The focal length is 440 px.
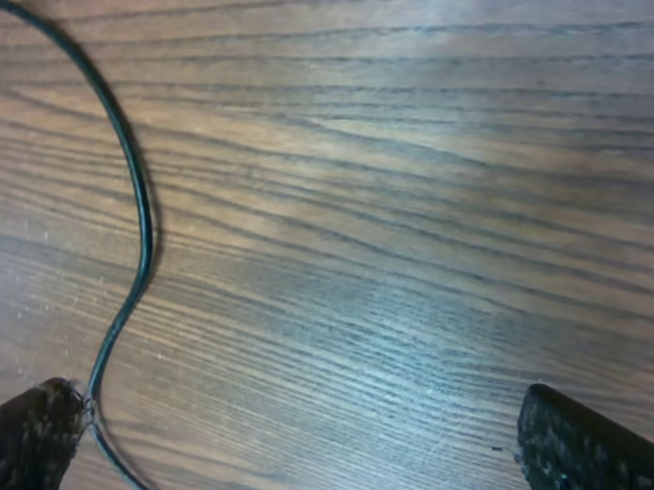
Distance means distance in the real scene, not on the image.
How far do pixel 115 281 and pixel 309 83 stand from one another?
0.129m

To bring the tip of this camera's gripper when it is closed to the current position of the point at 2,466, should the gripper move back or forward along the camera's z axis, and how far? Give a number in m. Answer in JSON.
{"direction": "back", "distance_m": 0.030}

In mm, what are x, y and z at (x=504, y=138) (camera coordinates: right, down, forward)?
(52, -31, 131)

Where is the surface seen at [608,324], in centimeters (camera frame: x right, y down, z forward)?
(8.6, 2.4, 13.9)

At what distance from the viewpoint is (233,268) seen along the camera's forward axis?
17.6 centimetres

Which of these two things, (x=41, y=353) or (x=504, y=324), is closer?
(x=504, y=324)

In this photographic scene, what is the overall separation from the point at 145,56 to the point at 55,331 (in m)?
0.155

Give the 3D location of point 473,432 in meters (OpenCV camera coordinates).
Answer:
(0.054, 0.070, 0.167)

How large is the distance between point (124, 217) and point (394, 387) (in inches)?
5.19

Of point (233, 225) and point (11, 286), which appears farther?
point (11, 286)

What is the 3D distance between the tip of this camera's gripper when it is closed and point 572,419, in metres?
0.050

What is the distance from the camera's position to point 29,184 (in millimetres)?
197

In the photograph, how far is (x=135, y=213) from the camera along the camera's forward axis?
183 millimetres

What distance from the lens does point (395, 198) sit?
0.146 m

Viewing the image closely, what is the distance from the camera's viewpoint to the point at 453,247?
0.479 feet

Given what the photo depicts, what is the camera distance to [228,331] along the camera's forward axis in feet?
0.619

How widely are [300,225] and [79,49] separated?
11.0 centimetres

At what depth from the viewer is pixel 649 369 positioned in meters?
0.140

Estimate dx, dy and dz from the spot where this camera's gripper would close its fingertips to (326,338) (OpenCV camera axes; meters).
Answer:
(0.004, 0.002, 0.079)

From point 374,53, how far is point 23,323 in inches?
9.06

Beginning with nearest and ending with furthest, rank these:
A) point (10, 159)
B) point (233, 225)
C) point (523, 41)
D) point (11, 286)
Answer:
point (523, 41), point (233, 225), point (10, 159), point (11, 286)

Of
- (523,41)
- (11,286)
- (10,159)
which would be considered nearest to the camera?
(523,41)

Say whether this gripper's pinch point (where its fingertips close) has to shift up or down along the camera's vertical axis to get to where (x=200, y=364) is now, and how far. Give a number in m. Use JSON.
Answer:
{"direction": "down", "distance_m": 0.020}

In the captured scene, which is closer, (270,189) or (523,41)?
(523,41)

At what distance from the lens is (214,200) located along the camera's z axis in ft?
0.553

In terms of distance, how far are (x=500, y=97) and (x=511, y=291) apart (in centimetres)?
6.1

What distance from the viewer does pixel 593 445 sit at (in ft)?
0.242
